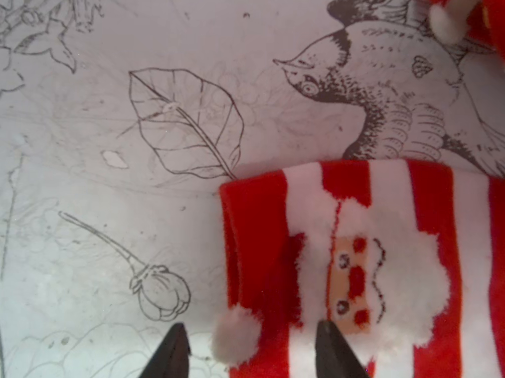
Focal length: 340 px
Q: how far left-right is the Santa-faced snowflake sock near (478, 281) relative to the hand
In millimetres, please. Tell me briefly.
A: Approximately 85 mm to the right.
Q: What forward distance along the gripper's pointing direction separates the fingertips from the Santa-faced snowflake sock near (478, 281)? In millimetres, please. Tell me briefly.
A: 32 mm forward.
